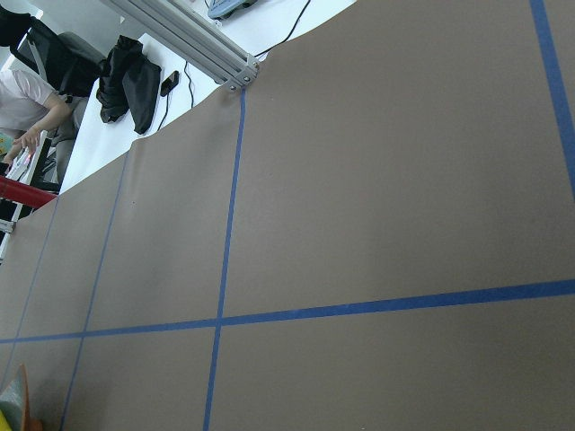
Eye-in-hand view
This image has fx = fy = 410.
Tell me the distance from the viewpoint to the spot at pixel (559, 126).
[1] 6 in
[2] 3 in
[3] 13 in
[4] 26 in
[3] 13 in
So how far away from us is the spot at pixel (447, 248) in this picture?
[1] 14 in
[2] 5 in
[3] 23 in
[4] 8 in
[1] 14 in
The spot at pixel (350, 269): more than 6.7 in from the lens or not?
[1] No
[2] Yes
[2] Yes
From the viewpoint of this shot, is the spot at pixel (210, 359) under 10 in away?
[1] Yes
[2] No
[2] No
